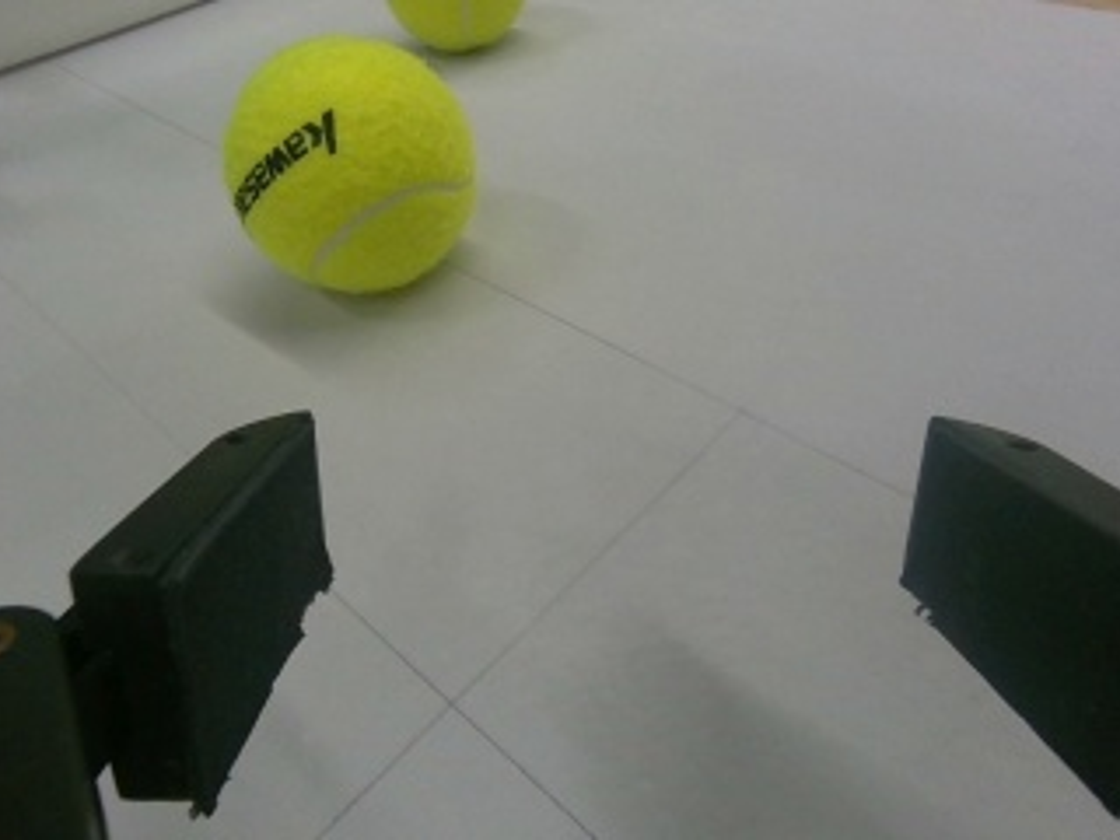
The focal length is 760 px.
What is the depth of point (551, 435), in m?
0.178
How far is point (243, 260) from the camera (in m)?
0.241
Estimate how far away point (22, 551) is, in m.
0.167
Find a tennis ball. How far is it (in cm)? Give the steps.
Location: (348, 148)
Endpoints: (225, 164), (470, 164)
Span in pixels = 470 − 225 = 245 px
True span ≈ 6.1 cm
Distance = focal length × true span / span in pixels = 760 × 6.1 / 245 = 18.9 cm
